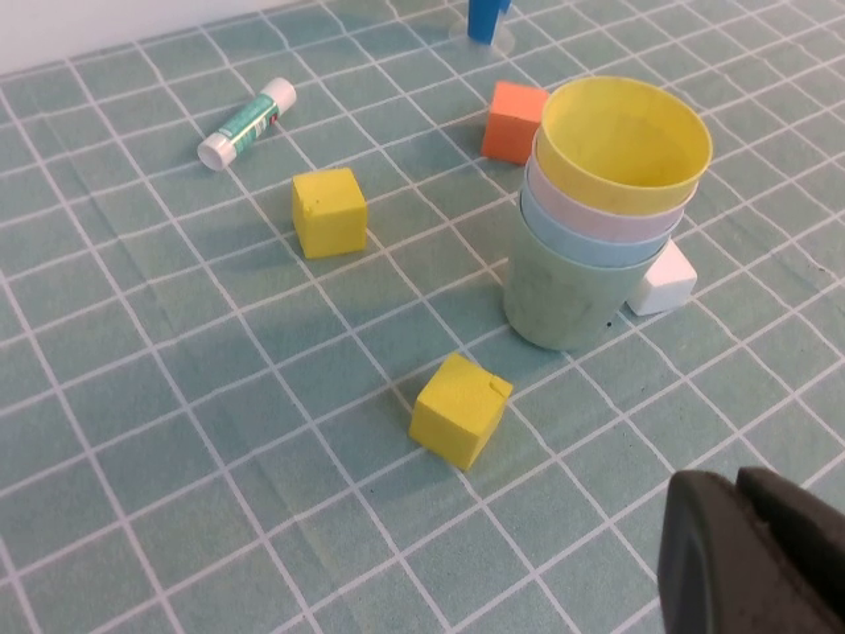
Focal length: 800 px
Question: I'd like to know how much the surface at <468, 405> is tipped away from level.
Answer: 0 degrees

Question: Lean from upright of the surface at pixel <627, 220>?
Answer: 2 degrees

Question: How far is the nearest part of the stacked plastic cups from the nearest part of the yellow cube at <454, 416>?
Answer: 45 millimeters

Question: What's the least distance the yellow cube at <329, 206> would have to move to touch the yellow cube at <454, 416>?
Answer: 105 millimeters

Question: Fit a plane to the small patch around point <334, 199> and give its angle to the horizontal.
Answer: 3 degrees

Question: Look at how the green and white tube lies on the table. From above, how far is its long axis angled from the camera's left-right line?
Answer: 60 degrees

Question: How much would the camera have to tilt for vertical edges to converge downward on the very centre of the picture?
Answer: 39 degrees

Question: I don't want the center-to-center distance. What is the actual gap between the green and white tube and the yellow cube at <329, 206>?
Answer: 59 millimeters

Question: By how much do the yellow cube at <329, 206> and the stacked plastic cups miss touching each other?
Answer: 82 millimeters

